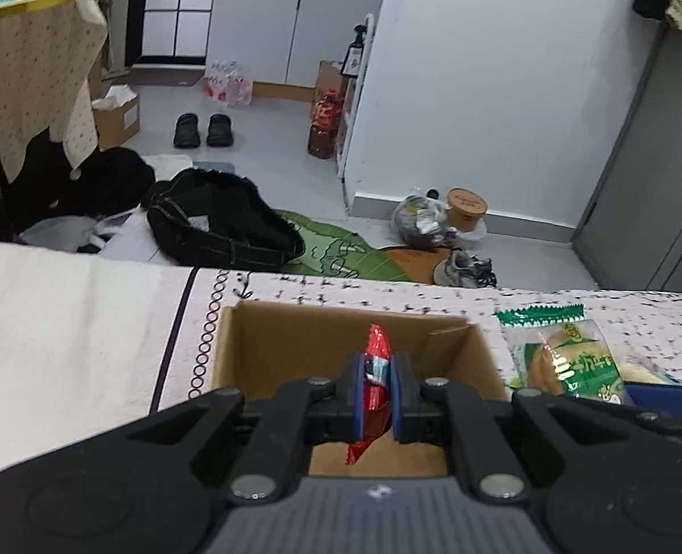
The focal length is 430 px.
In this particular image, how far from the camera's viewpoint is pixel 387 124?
129.7 centimetres

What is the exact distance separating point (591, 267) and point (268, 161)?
4.412 ft

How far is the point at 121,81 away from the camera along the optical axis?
2.252 metres

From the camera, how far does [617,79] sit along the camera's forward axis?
113.0 centimetres

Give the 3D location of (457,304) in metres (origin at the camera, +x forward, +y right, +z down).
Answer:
(0.417, 0.117, 0.028)

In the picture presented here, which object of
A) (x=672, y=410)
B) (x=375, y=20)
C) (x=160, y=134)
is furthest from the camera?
(x=160, y=134)

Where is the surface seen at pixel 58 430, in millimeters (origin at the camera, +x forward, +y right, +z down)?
(245, -208, 112)

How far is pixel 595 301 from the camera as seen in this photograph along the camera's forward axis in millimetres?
457

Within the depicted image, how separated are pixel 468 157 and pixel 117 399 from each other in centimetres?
132.9

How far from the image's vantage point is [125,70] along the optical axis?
2411 mm

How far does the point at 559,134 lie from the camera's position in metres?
1.283

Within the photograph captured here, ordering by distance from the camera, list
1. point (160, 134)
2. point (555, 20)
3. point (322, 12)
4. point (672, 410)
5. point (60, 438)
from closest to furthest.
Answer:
point (672, 410)
point (60, 438)
point (555, 20)
point (160, 134)
point (322, 12)

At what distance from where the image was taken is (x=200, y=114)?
1941 mm

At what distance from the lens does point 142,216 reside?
94.3 cm

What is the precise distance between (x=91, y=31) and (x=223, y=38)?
179.8 cm

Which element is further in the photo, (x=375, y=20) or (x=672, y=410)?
(x=375, y=20)

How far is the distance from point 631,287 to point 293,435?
4.972ft

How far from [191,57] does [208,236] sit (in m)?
2.306

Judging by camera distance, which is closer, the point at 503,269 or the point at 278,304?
the point at 278,304

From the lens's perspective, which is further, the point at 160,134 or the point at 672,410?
the point at 160,134

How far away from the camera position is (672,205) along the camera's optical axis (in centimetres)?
103.3

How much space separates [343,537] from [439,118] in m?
1.379

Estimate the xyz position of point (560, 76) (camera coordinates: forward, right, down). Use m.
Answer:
(1.149, 0.715, -0.661)
